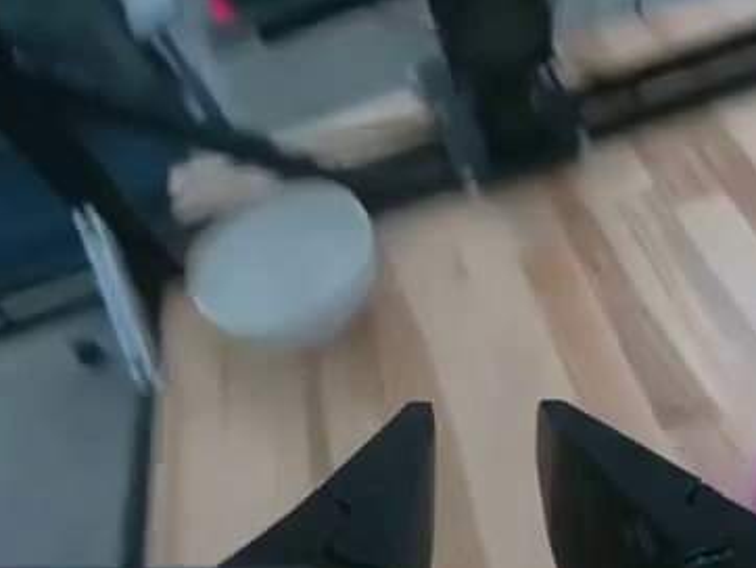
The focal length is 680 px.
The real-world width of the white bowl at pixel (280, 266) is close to 14.6 cm.
